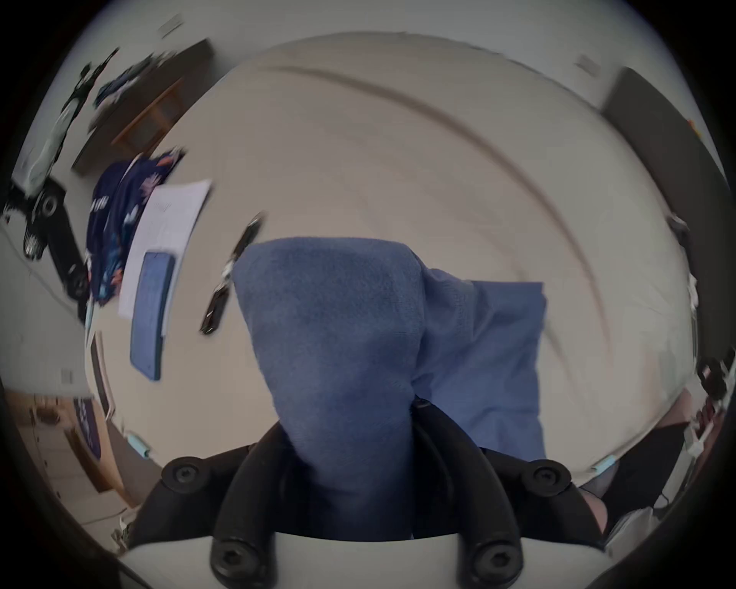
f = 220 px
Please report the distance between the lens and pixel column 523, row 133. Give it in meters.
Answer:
0.246 m, roughly.
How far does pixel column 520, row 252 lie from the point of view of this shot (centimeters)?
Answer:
18.6 cm, roughly.
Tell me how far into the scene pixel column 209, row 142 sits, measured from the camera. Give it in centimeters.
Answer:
Around 26.9 cm.
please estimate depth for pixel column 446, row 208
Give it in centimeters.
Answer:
20.1 cm.
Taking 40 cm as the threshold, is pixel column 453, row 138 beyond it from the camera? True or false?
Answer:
False
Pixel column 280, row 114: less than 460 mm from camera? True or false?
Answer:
True
